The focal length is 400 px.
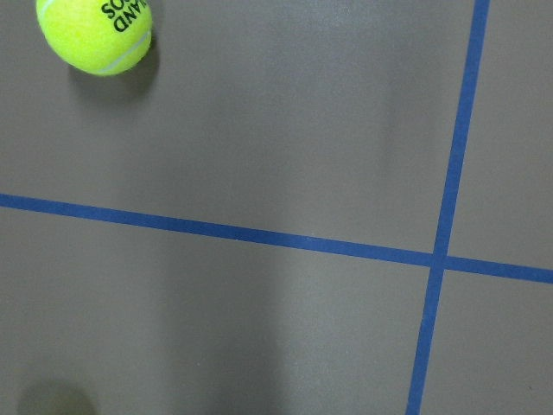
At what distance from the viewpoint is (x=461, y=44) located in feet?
0.95

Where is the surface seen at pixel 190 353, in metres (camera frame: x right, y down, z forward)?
(-0.068, 0.116, 0.315)

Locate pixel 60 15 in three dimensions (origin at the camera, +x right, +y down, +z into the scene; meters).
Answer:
(-0.131, -0.115, 0.240)

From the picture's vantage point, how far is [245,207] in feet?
1.00

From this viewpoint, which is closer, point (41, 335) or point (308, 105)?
point (308, 105)

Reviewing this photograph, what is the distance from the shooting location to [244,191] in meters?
0.30

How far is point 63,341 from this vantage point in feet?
1.05

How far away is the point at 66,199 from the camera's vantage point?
31.2 cm

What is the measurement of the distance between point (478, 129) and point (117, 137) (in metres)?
0.27

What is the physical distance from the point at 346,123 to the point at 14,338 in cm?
31.5

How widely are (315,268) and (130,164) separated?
0.16 m

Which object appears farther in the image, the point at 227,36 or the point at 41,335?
the point at 41,335

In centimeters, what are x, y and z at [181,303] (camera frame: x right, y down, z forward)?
(-7.5, 7.7, 31.3)

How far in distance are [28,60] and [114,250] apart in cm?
16.1

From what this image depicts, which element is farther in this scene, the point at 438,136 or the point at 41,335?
the point at 41,335

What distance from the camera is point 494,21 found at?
28.9 centimetres

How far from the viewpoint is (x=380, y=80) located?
295mm

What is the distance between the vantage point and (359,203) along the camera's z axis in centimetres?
30.1

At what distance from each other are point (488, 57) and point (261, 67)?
0.17m

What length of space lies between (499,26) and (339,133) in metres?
0.14

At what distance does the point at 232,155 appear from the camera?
0.30 m
